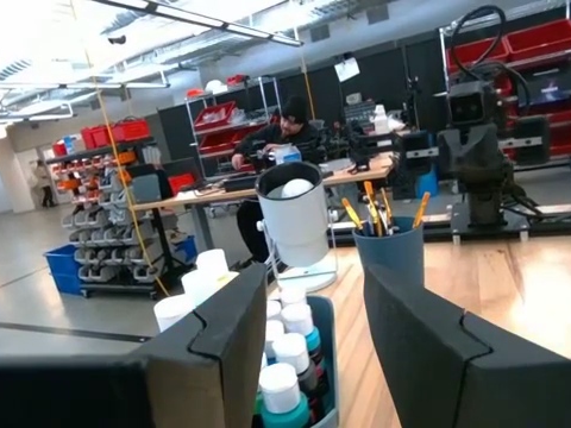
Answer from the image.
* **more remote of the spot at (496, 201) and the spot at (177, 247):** The spot at (177, 247).
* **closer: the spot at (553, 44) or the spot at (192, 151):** The spot at (553, 44).
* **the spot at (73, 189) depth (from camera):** 3.22 m.
